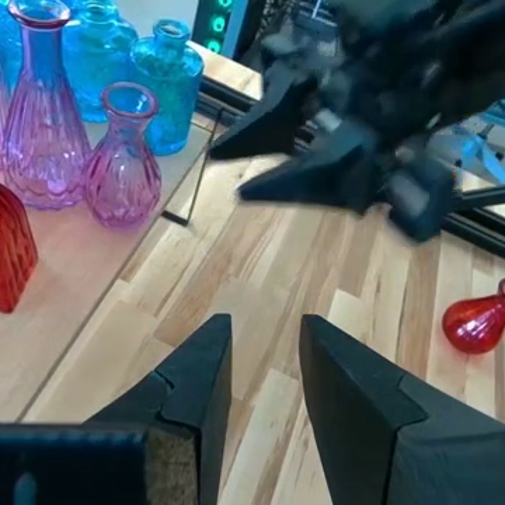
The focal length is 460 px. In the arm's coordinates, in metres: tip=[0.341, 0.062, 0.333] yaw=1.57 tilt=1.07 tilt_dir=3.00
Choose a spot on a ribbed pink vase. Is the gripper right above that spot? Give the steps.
Ribbed pink vase: at (122, 194)
Where the gripper would land: below the picture
Offset right in the picture: about -0.057 m
Offset up in the picture: about 0.193 m
Picture right, in the arm's axes = (cos(yaw), sin(yaw)) = (cos(1.57), sin(1.57)) = (0.001, 1.000)
Picture up, in the arm's axes = (-sin(yaw), cos(yaw)) = (-1.000, 0.001)
Move = offset right * picture right + offset up * picture up = -0.057 * (0.001, 1.000) + 0.193 * (-1.000, 0.001) = (-0.193, -0.057) m
New position = tip + move = (0.341, 0.062) + (-0.193, -0.057) = (0.148, 0.005) m
Distance to move = sqrt((-0.193)^2 + (-0.057)^2) = 0.201 m
Lined up (within 0.02 m)? 0.201 >= 0.02, so no
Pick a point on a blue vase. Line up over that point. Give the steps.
Blue vase: at (166, 62)
Where the gripper would land: below the picture
Offset right in the picture: about -0.041 m
Offset up in the picture: about 0.300 m
Picture right, in the arm's axes = (cos(yaw), sin(yaw)) = (cos(1.57), sin(1.57)) = (0.001, 1.000)
Picture up, in the arm's axes = (-sin(yaw), cos(yaw)) = (-1.000, 0.001)
Move = offset right * picture right + offset up * picture up = -0.041 * (0.001, 1.000) + 0.300 * (-1.000, 0.001) = (-0.300, -0.041) m
New position = tip + move = (0.341, 0.062) + (-0.300, -0.041) = (0.041, 0.021) m
Distance to move = sqrt((-0.300)^2 + (-0.041)^2) = 0.303 m
Lined up already (within 0.02 m)? 0.303 >= 0.02, so no
